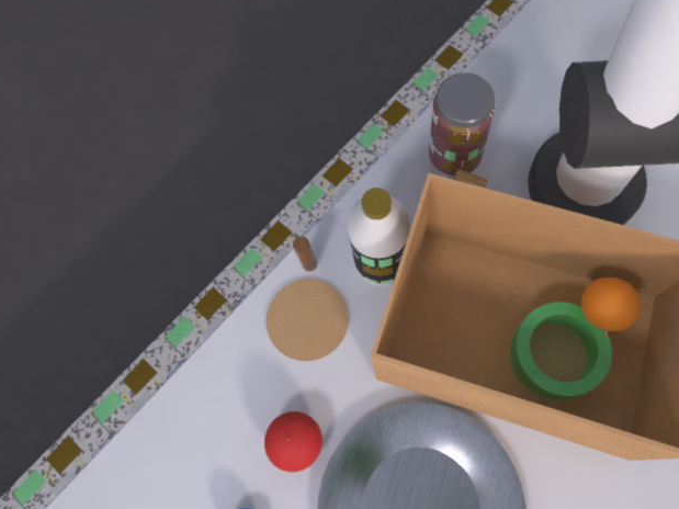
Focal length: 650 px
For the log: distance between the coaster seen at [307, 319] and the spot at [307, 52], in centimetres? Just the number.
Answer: 58.7
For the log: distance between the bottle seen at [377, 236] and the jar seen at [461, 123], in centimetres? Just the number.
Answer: 17.0
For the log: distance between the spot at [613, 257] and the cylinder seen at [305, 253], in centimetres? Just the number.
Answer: 34.9
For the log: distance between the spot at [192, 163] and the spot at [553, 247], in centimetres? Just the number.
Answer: 65.7
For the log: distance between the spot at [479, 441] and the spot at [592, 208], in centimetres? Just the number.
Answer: 31.3
